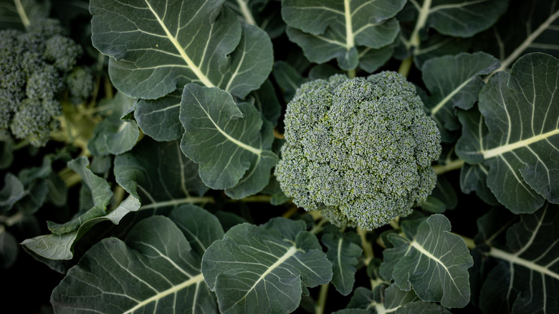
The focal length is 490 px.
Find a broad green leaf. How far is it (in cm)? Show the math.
Location: (518, 133)
Edges: (514, 212), (525, 56)
Apparent size = sqrt((525 - 514)^2 + (212 - 56)^2) = 156 px
Actual size ≈ 15.0 cm
Depth = focal length * actual size / apparent size = 490 * 15.0 / 156 = 47.1 cm
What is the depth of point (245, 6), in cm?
56.3
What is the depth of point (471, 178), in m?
0.505
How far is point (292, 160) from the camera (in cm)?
46.7
